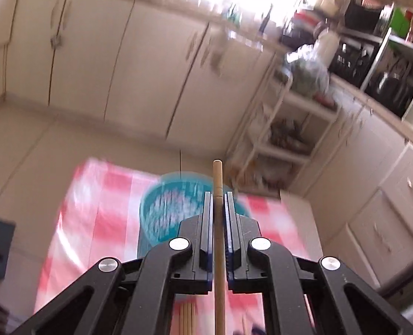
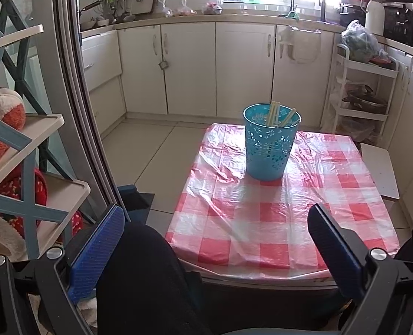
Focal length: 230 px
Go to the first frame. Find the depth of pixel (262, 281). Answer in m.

0.069

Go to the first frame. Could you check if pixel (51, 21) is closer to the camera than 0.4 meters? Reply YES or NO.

NO

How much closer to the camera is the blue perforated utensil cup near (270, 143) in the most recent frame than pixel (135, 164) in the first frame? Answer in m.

0.652

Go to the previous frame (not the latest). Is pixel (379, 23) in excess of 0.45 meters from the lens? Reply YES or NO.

YES

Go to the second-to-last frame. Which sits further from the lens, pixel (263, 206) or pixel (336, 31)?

pixel (336, 31)

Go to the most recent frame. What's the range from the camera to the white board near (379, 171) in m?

0.775

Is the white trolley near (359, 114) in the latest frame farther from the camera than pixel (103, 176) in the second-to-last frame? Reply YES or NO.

YES

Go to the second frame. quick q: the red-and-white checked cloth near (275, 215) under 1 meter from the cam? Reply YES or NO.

YES

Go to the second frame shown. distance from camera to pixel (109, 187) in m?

0.606

